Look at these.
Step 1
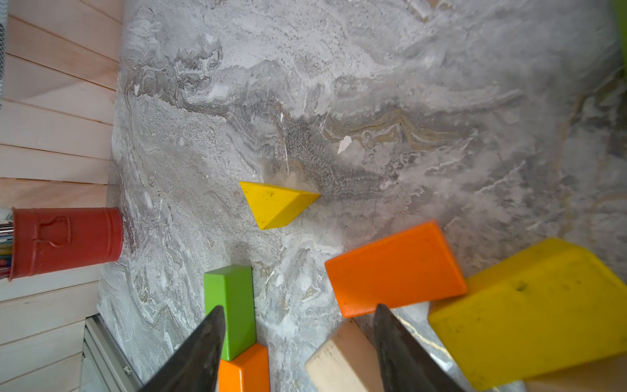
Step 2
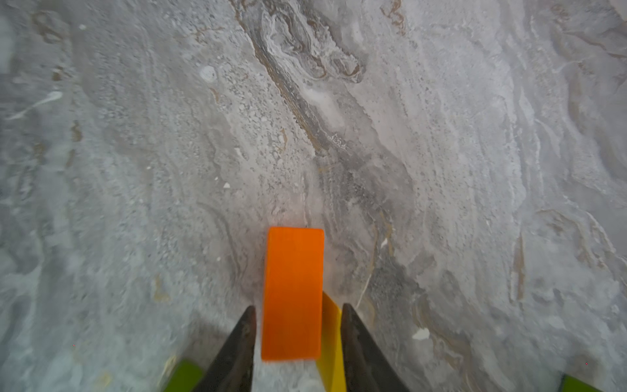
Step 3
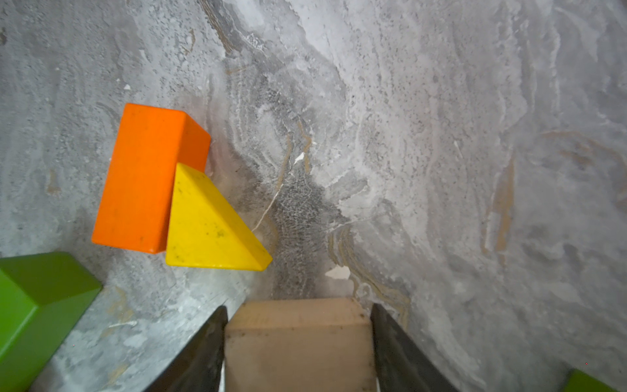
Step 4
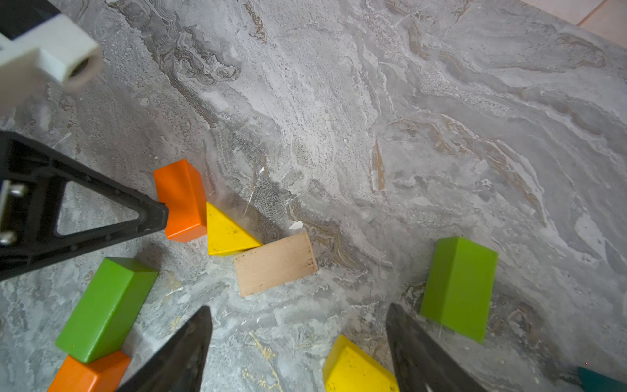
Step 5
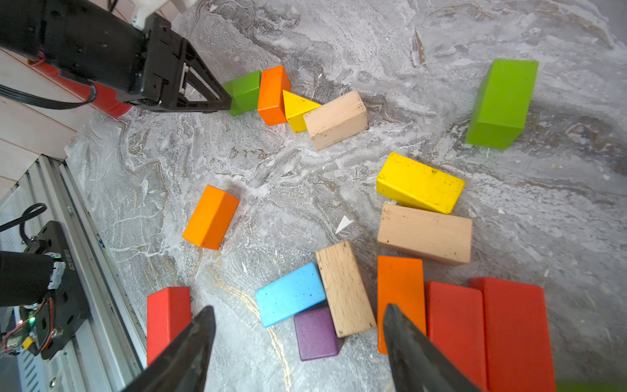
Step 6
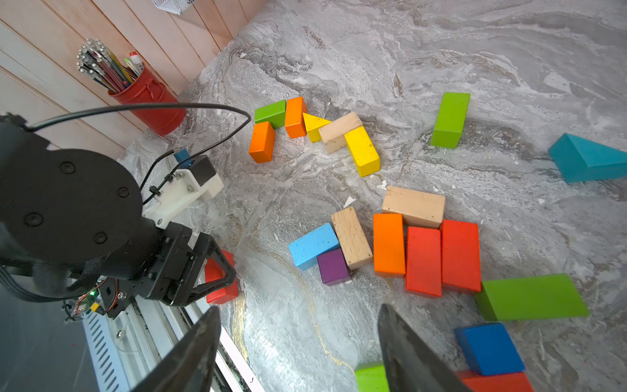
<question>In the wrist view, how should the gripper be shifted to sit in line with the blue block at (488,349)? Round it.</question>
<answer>Right 0.15 m; down 0.09 m.</answer>
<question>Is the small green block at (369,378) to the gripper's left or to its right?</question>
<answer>Right.</answer>
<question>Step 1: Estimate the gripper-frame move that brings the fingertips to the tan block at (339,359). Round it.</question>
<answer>Right 0.02 m; down 0.04 m; forward 0.01 m.</answer>
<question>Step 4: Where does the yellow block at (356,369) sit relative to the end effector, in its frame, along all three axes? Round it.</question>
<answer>Right 0.04 m; down 0.07 m; forward 0.02 m.</answer>
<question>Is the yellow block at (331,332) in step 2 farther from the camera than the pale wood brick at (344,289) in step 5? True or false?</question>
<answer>False.</answer>
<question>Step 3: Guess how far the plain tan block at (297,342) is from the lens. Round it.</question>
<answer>Roughly 0.08 m.</answer>
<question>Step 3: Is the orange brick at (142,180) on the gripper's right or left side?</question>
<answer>Left.</answer>
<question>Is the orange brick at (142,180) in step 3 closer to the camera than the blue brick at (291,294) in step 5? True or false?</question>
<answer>True.</answer>
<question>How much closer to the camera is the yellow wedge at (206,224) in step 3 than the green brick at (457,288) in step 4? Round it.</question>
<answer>0.06 m.</answer>
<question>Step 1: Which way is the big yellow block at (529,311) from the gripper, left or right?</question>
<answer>Right.</answer>
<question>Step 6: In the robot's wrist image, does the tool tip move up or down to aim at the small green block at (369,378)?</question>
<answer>Down.</answer>
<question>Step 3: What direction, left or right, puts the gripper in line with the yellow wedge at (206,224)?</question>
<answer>Left.</answer>
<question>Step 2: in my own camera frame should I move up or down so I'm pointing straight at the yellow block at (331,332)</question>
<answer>Down.</answer>
